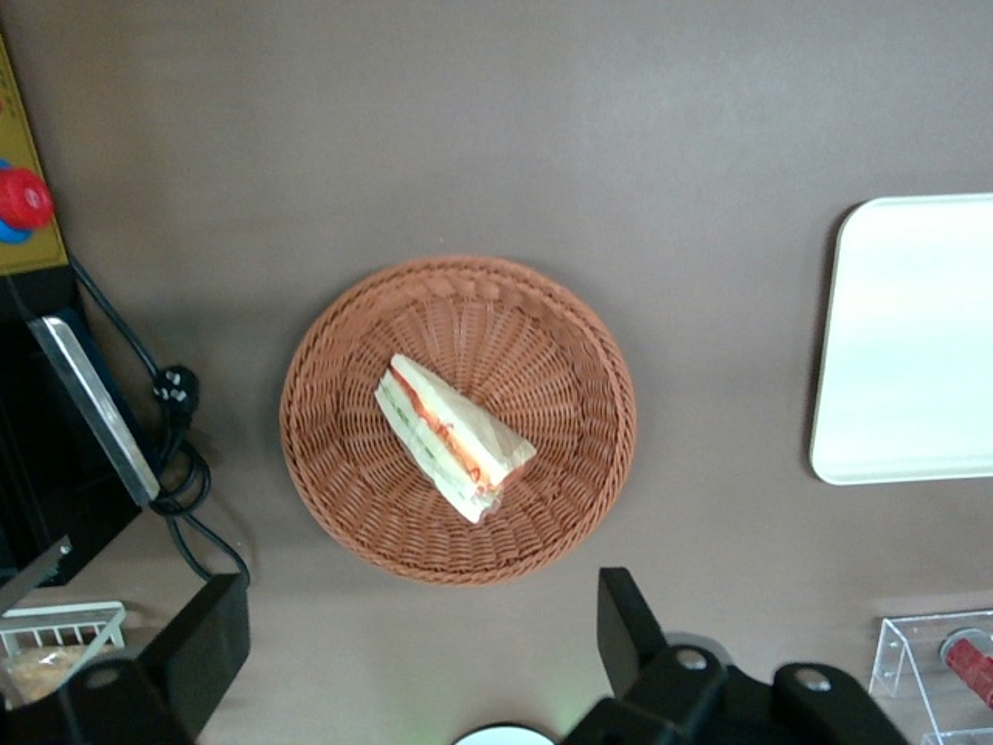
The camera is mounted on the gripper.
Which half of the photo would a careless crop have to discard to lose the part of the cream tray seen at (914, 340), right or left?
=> Right
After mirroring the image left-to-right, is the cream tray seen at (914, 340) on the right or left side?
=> Left
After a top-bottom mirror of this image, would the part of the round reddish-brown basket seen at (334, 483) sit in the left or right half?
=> Left
